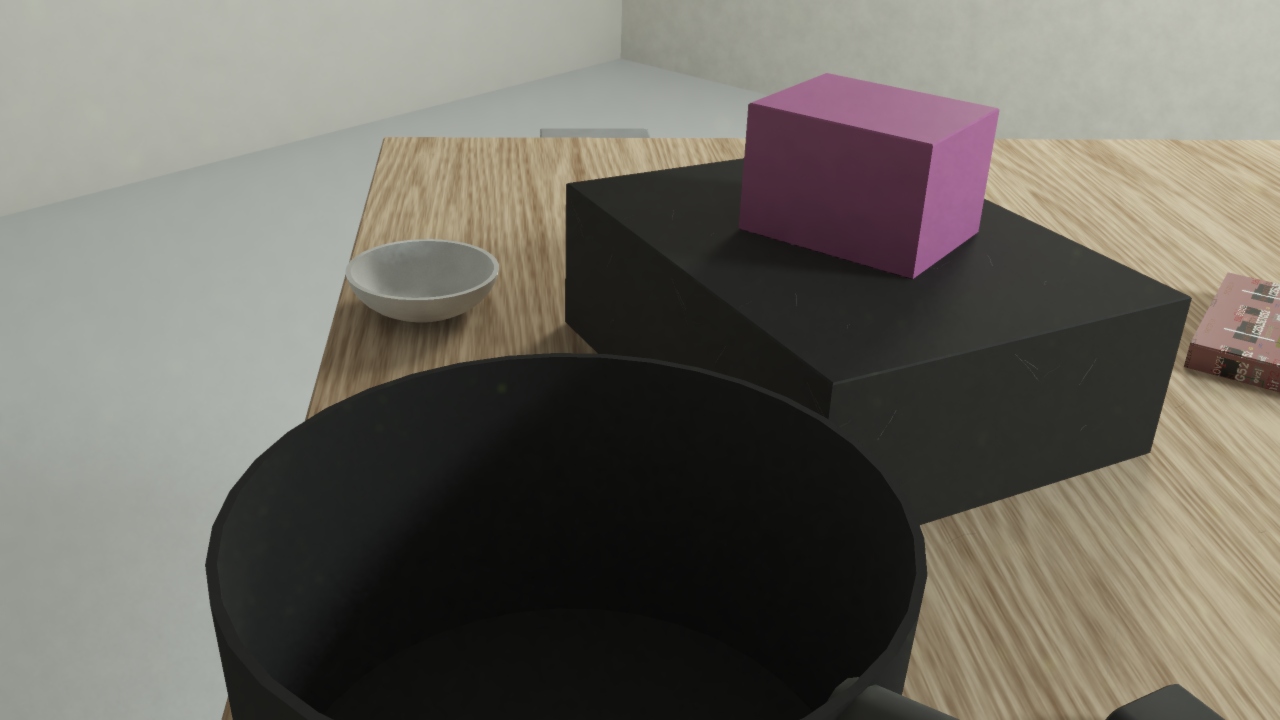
Input: Depth ordering question: the bowl seen at [422, 278] in front of the box seen at [880, 350] relative to the camera? (Y/N)
Output: N
Input: I'd like the distance from the camera to the spot at [44, 149]. [mm] Digits only.
Output: 3058
Input: farther from camera: the spot at [87, 652] than the spot at [721, 245]? (Y/N)
Output: Y
